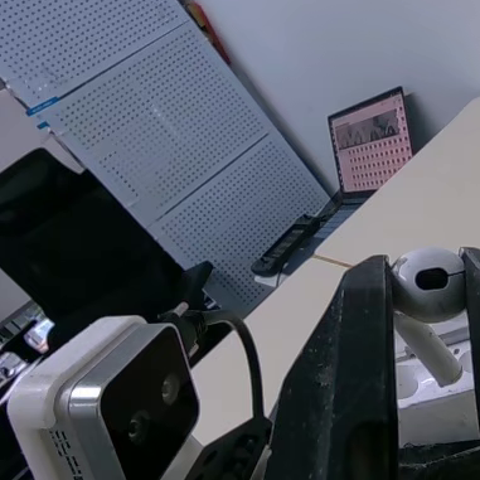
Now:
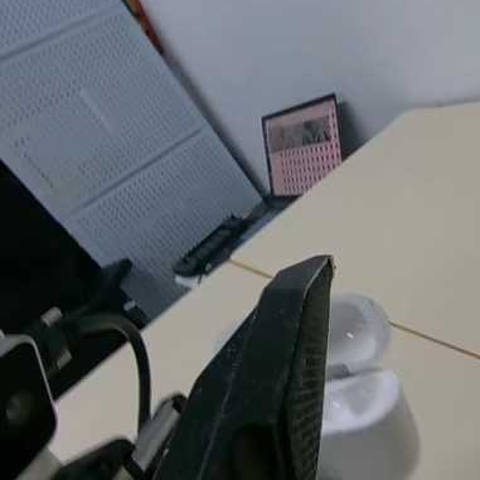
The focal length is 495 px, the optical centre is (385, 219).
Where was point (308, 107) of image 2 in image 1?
[374, 103]
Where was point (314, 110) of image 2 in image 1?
[381, 104]
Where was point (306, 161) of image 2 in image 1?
[375, 157]
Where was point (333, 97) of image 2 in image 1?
[399, 90]
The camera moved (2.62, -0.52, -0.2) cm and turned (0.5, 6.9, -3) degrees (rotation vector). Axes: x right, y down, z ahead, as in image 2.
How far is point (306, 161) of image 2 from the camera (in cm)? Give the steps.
Match in image 1: (375, 157)
Lens distortion: small
With the camera's turn undone = (375, 157) rotated by (-0.5, -6.9, 3) degrees = (318, 159)
Shift in x = 318 - 306 = 12 px
Pixels from centre = 318 - 385 = -67 px
Depth = (focal length * move right - pixels from centre * move ahead) / shift = (495 * 2.62 - (-67) * (-0.2)) / 12 = (1296.9 - 13.4) / 12 = 1283.5 / 12 = 107.0 cm
